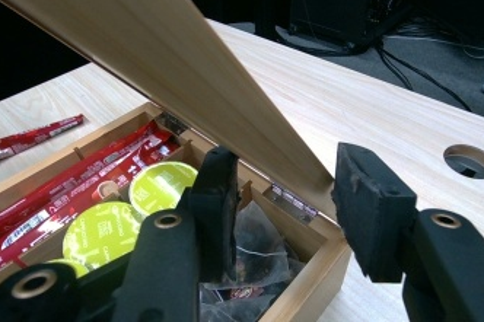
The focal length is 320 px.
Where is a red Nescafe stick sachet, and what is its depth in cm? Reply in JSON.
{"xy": [13, 143], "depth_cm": 37.5}
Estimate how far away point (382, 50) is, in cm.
177.4
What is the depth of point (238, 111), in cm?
6.4
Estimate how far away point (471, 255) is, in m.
0.055
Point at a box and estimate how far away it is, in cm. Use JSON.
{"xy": [312, 233], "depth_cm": 20.0}
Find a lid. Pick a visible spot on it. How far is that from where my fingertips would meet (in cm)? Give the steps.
Where the fingertips would meet: at (284, 165), depth ≈ 11.2 cm
Lid: at (123, 16), depth ≈ 4.3 cm
Forward = object depth - fingertip depth = 4.3 - 11.2 = -6.9 cm
Right of the fingertips ≈ -2.7 cm
Down from the fingertips ≈ -2.4 cm
Total distance = sqrt(forward^2 + right^2 + down^2) = sqrt((-6.9)^2 + (-2.7)^2 + (-2.4)^2) = 7.8 cm
